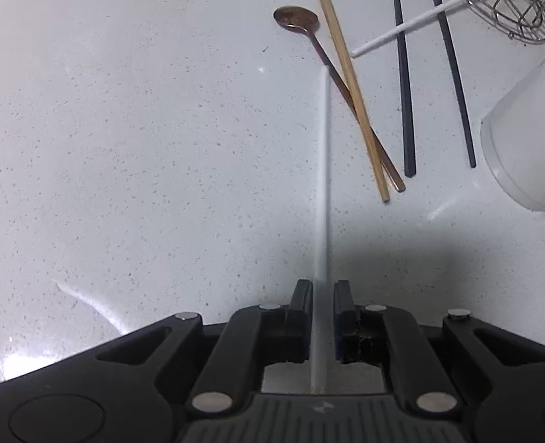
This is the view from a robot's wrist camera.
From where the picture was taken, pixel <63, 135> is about 19.0 cm away.
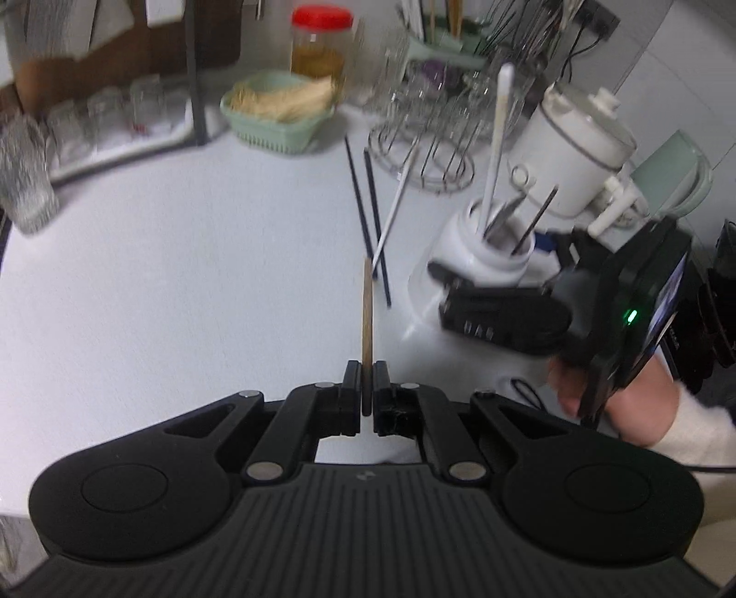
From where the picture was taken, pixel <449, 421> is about 8.1 cm away.
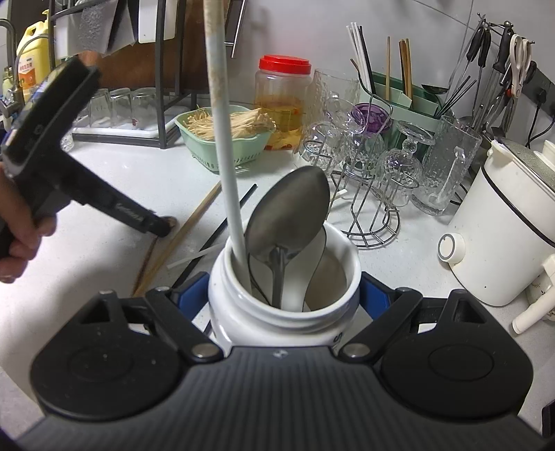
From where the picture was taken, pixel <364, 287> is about 11.3 cm away.
